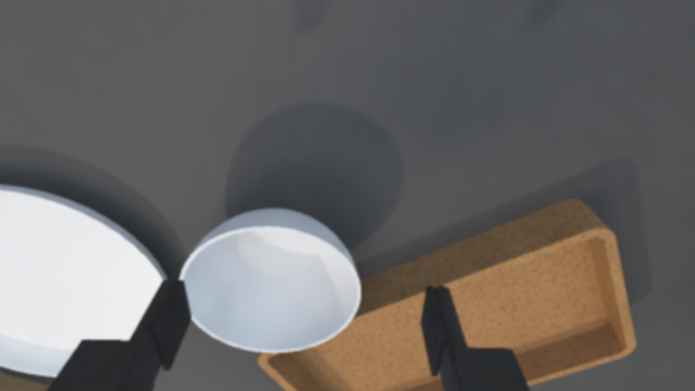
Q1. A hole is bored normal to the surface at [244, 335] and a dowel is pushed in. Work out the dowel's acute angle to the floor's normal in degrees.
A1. 80

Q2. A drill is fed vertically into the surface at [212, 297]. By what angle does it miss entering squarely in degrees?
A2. 67

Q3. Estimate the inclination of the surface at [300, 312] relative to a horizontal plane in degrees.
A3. 62

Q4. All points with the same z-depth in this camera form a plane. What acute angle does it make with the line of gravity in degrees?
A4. 55

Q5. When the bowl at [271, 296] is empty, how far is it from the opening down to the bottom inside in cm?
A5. 3.7

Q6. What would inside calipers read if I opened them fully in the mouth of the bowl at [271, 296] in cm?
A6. 8.3

